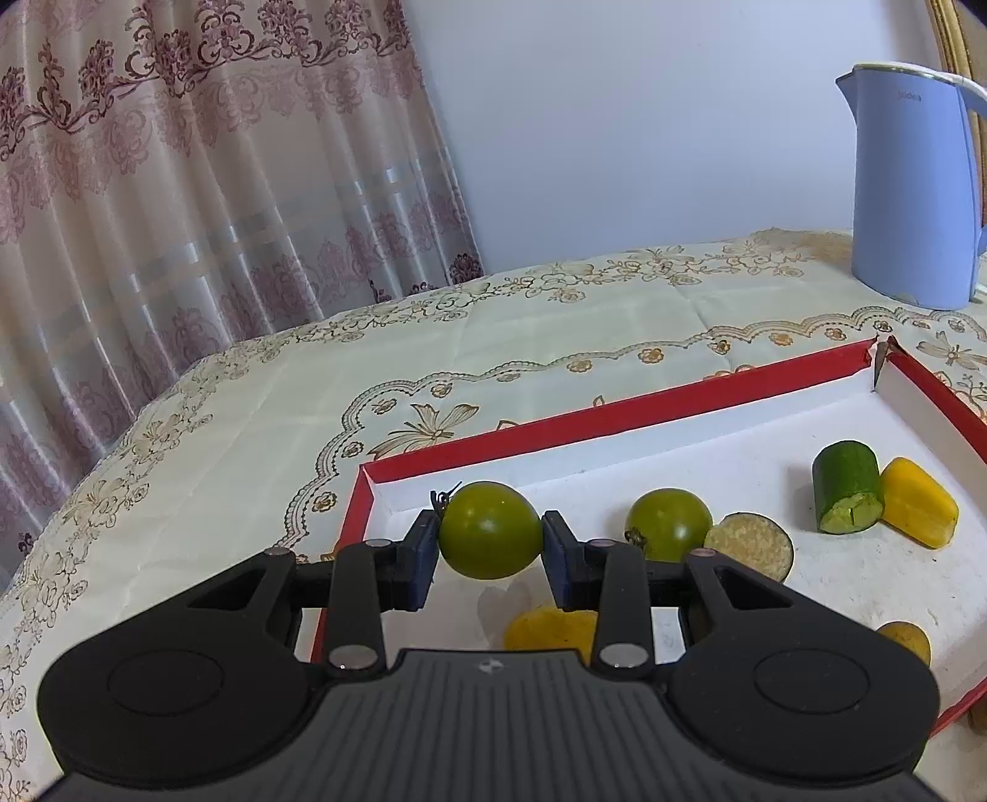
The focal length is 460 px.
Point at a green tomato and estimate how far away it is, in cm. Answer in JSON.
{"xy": [490, 530], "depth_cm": 12.9}
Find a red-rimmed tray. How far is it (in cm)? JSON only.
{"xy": [617, 410], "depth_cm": 22.1}
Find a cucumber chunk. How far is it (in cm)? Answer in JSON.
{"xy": [846, 487], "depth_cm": 14.3}
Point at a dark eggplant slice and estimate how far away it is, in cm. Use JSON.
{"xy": [749, 546], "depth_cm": 13.4}
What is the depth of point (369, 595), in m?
0.08
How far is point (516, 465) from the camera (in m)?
0.23
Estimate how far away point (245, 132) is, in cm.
67.6
